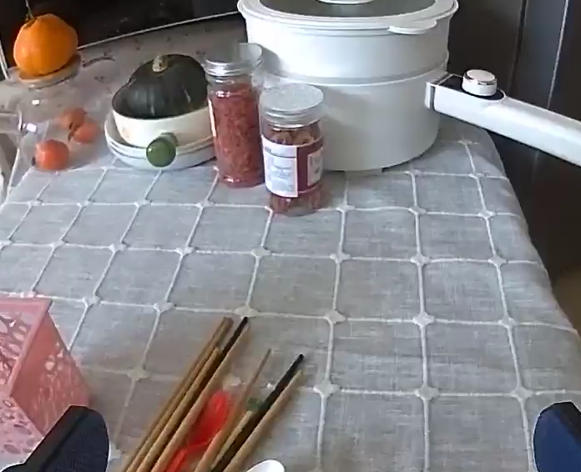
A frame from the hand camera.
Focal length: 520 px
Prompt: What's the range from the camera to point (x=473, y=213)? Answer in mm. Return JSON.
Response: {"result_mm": 491}

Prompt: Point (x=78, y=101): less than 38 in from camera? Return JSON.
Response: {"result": true}

